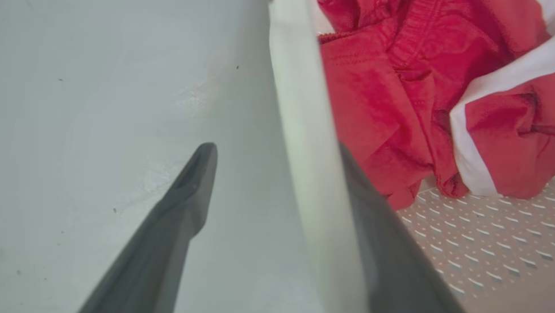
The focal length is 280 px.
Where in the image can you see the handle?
(296, 106)

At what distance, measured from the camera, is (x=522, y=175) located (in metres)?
0.22

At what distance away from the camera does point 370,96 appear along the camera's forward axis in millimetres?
216

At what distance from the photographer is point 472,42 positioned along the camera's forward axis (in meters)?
0.19

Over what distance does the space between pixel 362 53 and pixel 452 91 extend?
0.08m

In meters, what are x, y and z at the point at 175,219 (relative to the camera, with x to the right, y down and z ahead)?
(-0.027, 0.016, 0.075)

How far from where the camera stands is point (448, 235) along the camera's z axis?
218 millimetres

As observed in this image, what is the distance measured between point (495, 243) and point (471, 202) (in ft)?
0.15

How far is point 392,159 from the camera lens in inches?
9.22

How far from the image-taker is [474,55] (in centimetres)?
20.0

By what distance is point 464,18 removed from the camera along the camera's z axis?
0.613ft

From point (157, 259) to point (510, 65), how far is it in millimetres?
244

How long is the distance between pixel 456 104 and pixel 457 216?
0.09 meters

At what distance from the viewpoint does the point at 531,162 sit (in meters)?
0.21

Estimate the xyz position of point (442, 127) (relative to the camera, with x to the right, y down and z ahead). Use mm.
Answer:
(137, -24, 229)
